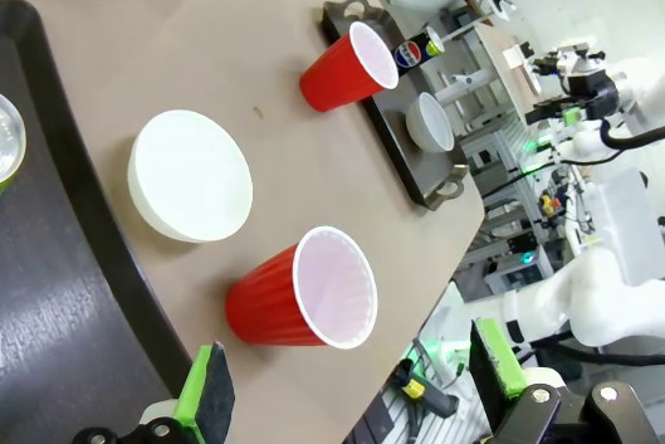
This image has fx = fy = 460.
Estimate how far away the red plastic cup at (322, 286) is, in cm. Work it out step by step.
Physical span ≈ 11.7 cm
Edges: (237, 282), (374, 290)
Span in the image = √((374 - 237)² + (290 - 282)²) = 137 px
Depth = focal length × physical span / span in the image = 460 × 11.7 / 137 = 39.3 cm
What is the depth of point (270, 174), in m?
0.49
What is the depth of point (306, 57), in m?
0.65
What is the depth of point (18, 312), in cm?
24.4
